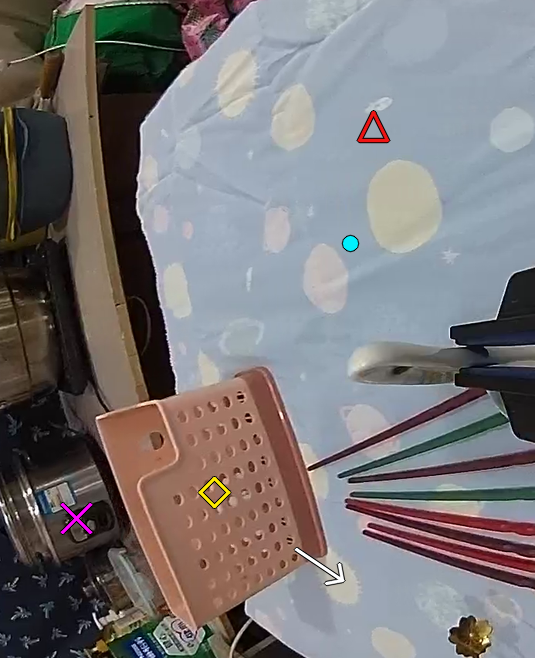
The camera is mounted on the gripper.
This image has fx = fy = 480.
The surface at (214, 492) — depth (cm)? around 36.2 centimetres
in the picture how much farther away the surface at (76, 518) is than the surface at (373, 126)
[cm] around 58.7 centimetres
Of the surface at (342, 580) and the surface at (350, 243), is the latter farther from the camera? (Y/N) N
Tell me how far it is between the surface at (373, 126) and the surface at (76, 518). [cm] around 89.1 centimetres
